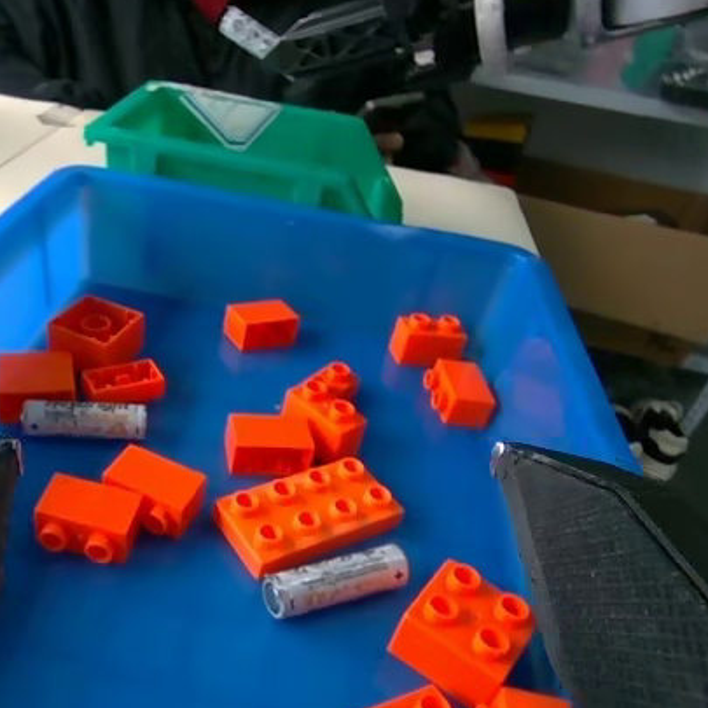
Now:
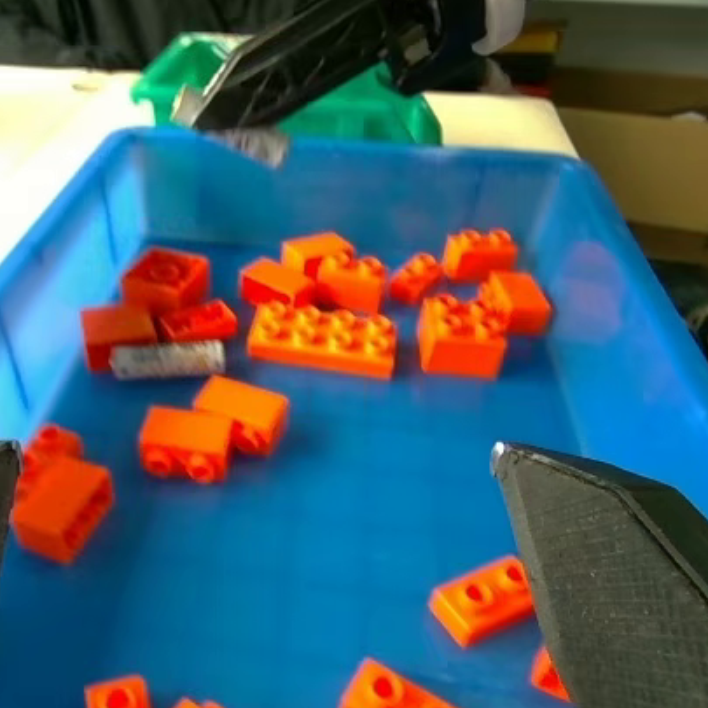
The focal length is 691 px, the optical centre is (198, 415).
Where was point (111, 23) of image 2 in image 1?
[92, 61]
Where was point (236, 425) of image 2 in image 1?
[146, 503]
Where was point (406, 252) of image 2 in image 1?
[353, 329]
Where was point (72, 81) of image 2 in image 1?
[39, 113]
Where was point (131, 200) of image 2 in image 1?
[73, 241]
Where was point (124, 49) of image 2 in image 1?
[103, 88]
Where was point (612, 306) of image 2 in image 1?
[557, 412]
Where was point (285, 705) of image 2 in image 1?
out of view
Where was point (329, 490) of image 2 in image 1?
[239, 586]
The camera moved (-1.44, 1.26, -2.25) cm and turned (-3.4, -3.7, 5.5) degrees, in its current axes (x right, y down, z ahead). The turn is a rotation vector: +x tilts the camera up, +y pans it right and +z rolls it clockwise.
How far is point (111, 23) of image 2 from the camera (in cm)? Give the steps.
Match in image 1: (92, 61)
Lens distortion: too large to triangulate
Estimated depth ≈ 87.6 cm
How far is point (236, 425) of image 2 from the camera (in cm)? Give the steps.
Match in image 1: (146, 503)
Lens distortion: small
With the camera's turn undone = (146, 503) rotated by (3.4, 3.7, -5.5) degrees = (197, 464)
Disparity in x = 197 − 236 = -39 px
Pixels from centre = 197 − 198 = -1 px
Depth = (focal length × move right − pixels from centre × move ahead) / disparity = (691 × (-1.44) − (-1) × (-2.25)) / (-39) = (-995.04 − 2.25) / (-39) = -997.29 / (-39) = 25.6 cm
